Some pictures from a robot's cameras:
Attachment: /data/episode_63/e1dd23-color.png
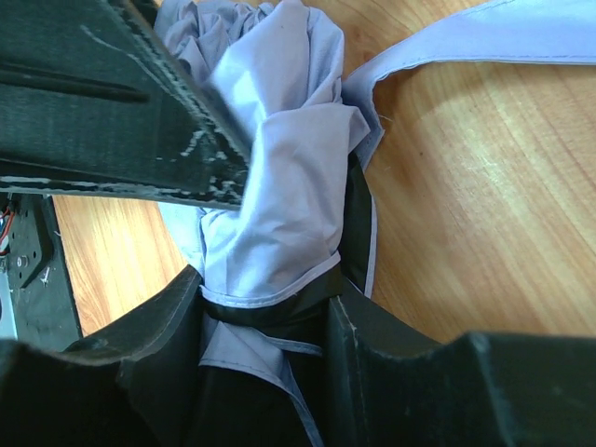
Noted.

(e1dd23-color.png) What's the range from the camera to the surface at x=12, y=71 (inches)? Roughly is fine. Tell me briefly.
Roughly 3 inches.
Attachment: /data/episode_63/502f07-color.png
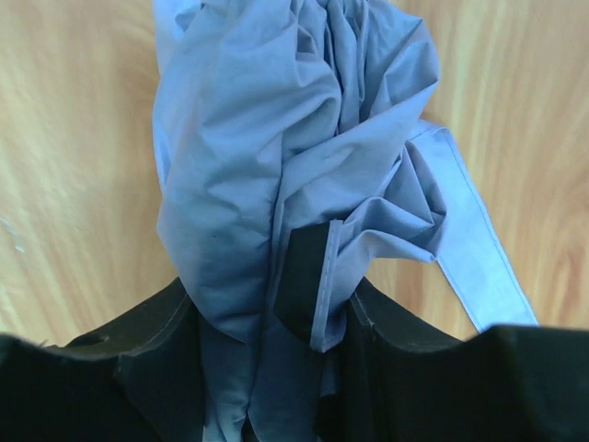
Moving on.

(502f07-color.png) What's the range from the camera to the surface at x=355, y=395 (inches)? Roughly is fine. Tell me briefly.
The camera is 4 inches from the surface at x=355, y=395.
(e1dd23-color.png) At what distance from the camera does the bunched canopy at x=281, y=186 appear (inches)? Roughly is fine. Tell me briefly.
Maybe 4 inches.
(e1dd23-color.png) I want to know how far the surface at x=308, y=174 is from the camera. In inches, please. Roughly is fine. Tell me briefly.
That's 4 inches.
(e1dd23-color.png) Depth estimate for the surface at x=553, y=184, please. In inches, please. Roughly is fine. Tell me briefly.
Somewhere near 4 inches.
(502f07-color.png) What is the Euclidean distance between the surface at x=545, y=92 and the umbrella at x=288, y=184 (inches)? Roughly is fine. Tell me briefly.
Best guess: 5 inches.
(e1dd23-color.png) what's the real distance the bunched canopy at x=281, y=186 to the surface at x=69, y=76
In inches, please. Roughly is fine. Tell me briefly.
2 inches or so.
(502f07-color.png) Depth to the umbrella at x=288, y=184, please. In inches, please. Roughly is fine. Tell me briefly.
4 inches, roughly.
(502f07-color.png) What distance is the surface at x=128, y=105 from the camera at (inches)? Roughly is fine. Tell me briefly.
About 5 inches.
